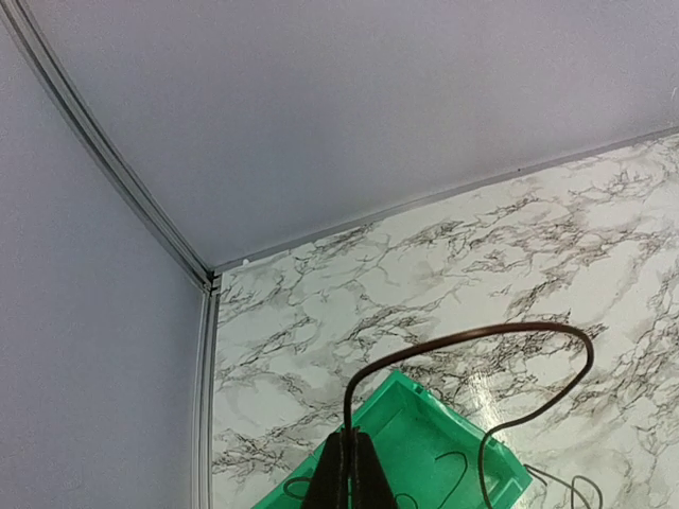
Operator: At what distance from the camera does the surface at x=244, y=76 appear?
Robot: 17.1 inches
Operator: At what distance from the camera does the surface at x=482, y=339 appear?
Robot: 16.5 inches
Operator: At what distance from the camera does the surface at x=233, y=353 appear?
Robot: 20.5 inches
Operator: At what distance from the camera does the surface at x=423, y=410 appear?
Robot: 13.8 inches
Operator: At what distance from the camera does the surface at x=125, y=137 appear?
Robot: 18.1 inches
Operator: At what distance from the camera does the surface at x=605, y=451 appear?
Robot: 11.0 inches
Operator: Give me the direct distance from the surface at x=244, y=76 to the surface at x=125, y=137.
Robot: 8.3 inches
